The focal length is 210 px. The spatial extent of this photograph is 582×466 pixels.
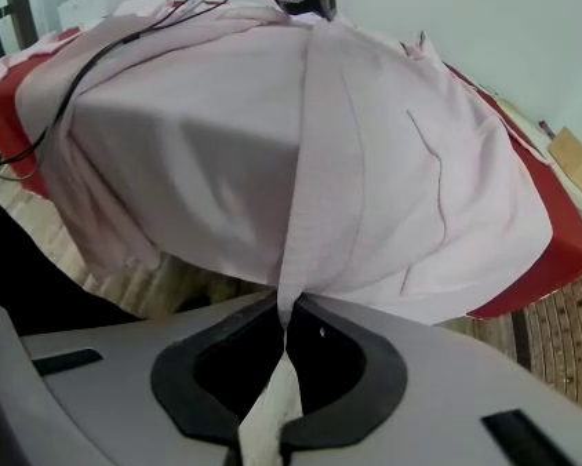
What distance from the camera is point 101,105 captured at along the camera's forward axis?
10.6cm

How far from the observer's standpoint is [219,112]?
0.112m

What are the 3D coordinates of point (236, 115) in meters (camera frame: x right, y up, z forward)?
(-0.034, 0.072, 0.112)

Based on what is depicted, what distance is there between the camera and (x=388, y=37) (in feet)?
1.262

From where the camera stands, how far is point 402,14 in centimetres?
42.4

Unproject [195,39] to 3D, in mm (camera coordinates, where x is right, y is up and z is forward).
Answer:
(-107, 209, 155)

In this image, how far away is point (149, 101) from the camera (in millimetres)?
106

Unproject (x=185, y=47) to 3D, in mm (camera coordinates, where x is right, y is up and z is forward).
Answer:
(-113, 191, 151)

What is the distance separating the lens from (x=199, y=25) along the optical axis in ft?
0.526

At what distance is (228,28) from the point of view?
0.182m

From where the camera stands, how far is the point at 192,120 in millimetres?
109

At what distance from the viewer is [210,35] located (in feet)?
0.545
